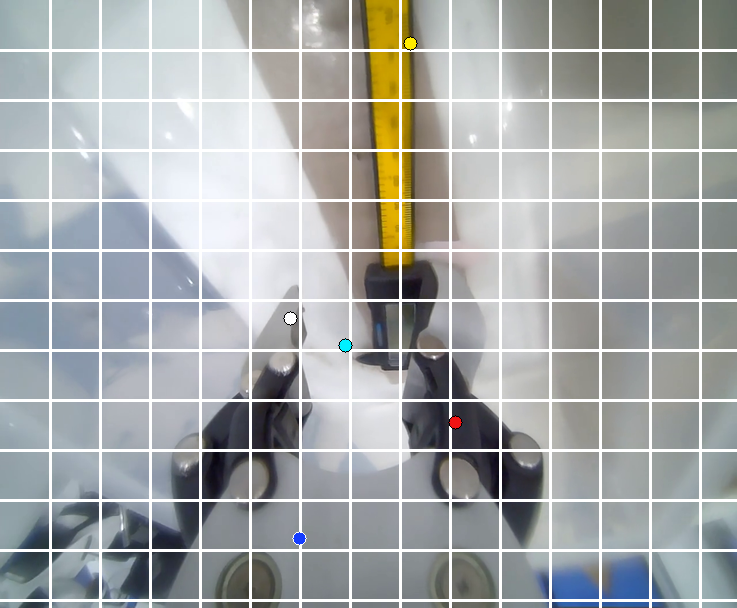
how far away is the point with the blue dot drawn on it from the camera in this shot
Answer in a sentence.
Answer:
As far as I can tell, the point with the blue dot drawn on it is 5.0 cm from the camera.
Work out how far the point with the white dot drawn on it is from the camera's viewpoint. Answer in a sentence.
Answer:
From the viewpoint of this photo, the point with the white dot drawn on it is 10.6 cm away.
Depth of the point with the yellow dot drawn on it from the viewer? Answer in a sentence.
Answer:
From where the picture was taken, the point with the yellow dot drawn on it is about 8.5 cm away.
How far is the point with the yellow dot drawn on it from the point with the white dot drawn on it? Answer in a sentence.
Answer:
The real-world distance between the point with the yellow dot drawn on it and the point with the white dot drawn on it is approximately 10.2 cm.
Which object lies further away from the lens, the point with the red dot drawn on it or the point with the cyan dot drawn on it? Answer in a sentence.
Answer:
Checking the point with the red dot drawn on it against the point with the cyan dot drawn on it, the farther from the camera turns out to be the point with the cyan dot drawn on it.
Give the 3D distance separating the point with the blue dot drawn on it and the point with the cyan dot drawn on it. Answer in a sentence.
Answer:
Straight-line distance, the point with the blue dot drawn on it to the point with the cyan dot drawn on it: 12.9 cm.
